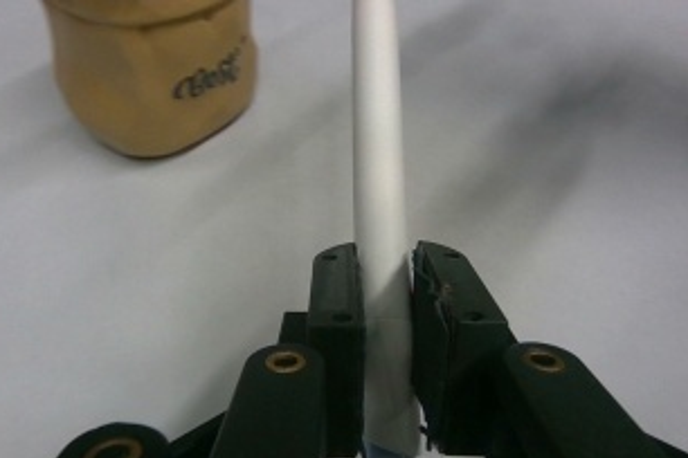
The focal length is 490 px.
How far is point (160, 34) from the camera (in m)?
0.17
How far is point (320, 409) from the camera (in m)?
0.06
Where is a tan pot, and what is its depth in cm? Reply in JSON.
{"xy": [156, 57], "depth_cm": 17.1}
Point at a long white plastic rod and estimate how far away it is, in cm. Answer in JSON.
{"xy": [390, 432], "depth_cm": 8.4}
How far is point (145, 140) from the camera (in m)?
0.20
